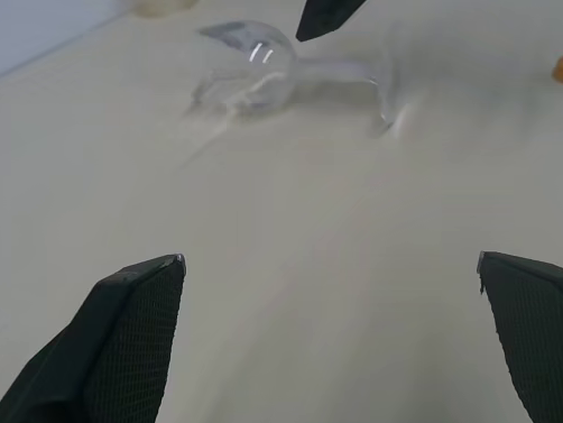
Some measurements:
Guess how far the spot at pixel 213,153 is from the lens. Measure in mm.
340 mm or so.
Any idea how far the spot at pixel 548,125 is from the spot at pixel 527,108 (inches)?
The distance is about 1.0 in.
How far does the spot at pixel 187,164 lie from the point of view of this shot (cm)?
The camera is 33.6 cm from the spot at pixel 187,164.
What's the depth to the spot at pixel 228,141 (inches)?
13.7 in.
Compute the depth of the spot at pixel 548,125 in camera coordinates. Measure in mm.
Maybe 298 mm.
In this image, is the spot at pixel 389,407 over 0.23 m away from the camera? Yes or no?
No.
